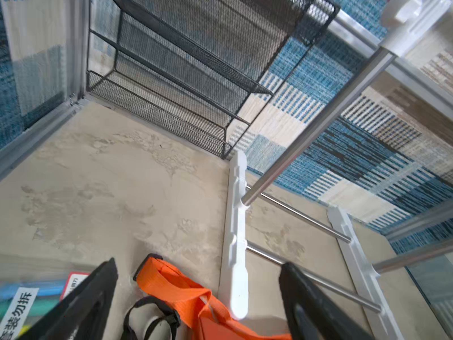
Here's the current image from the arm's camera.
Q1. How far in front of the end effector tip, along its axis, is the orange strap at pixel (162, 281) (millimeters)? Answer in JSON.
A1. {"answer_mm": 96}

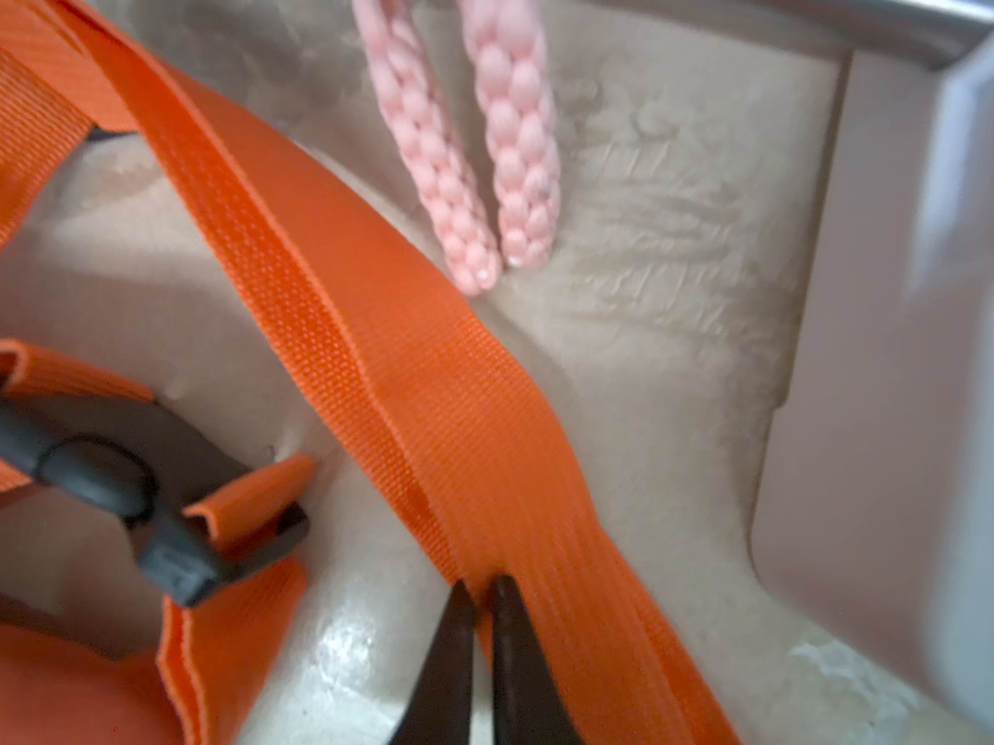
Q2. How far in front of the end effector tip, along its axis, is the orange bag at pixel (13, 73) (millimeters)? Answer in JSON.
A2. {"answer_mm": 53}

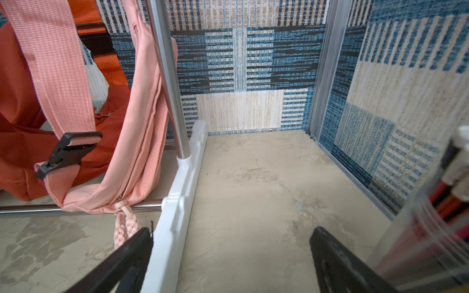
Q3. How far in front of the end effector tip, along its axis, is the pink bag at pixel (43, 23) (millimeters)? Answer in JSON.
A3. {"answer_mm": 130}

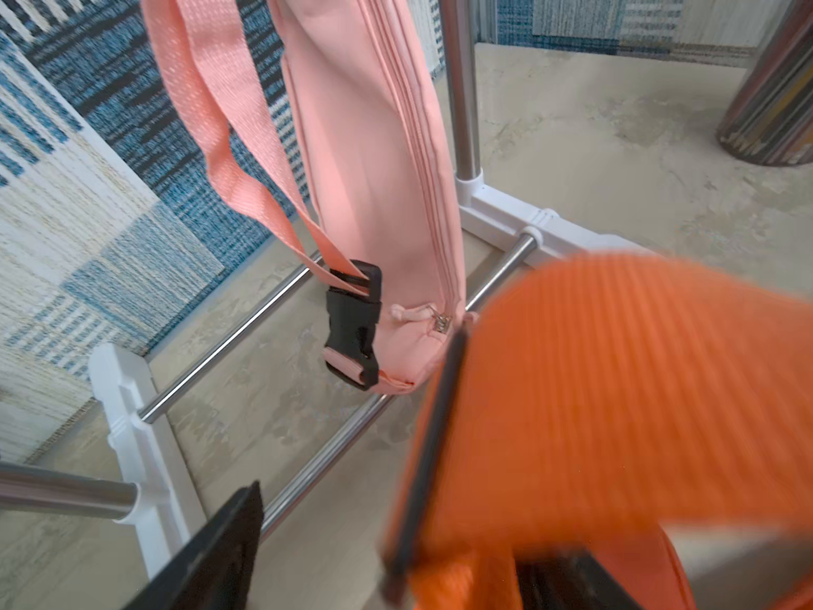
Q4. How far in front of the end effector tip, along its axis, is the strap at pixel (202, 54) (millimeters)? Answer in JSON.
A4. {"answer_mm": 103}

